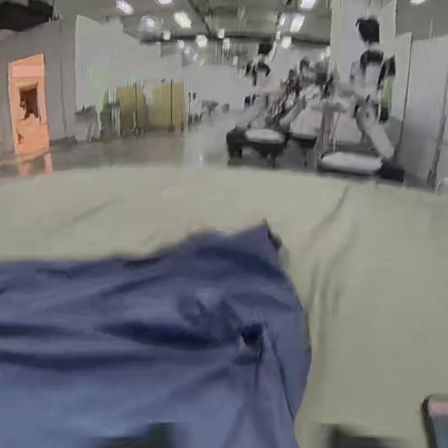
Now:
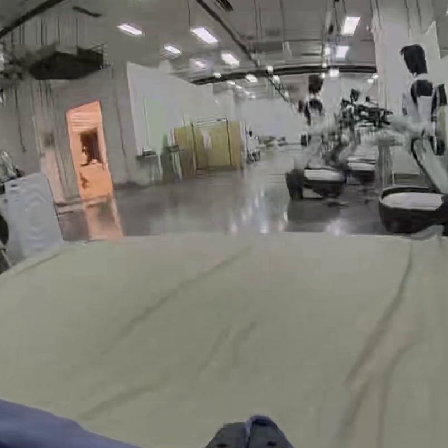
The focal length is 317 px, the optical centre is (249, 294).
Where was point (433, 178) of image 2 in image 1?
[374, 141]
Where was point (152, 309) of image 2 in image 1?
[79, 220]
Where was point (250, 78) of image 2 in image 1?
[200, 41]
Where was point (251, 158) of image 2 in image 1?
[192, 120]
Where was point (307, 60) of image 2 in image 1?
[261, 28]
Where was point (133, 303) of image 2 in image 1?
[60, 217]
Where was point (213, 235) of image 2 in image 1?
[147, 169]
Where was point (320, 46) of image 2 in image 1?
[276, 15]
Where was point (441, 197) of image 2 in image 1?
[380, 160]
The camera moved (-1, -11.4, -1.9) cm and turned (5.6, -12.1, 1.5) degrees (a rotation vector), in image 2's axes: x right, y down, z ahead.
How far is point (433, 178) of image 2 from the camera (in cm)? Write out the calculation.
In image 1: (374, 141)
Lens distortion: too large to triangulate
Depth ~ 211.2 cm
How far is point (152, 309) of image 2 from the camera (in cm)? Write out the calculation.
In image 1: (79, 220)
Lens distortion: too large to triangulate
Depth ~ 66.7 cm
